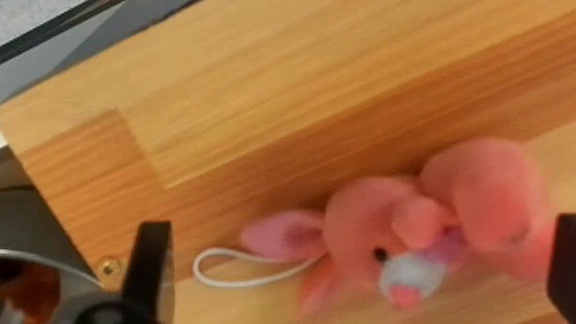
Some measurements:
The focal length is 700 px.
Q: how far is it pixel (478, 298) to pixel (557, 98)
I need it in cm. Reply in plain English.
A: A straight line from pixel (478, 298) to pixel (557, 98) would be 6.9 centimetres long.
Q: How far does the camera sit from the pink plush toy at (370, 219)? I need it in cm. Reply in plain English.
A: From where the picture was taken, the pink plush toy at (370, 219) is about 18.8 centimetres away.
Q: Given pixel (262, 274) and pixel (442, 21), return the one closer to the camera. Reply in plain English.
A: Of pixel (262, 274) and pixel (442, 21), nearest the camera position is pixel (442, 21).
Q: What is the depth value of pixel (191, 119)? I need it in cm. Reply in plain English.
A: Along the camera's viewing axis, pixel (191, 119) is 20.7 centimetres out.
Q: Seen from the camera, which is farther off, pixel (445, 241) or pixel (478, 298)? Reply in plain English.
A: Looking at pixel (445, 241) and pixel (478, 298), the one further back is pixel (478, 298).
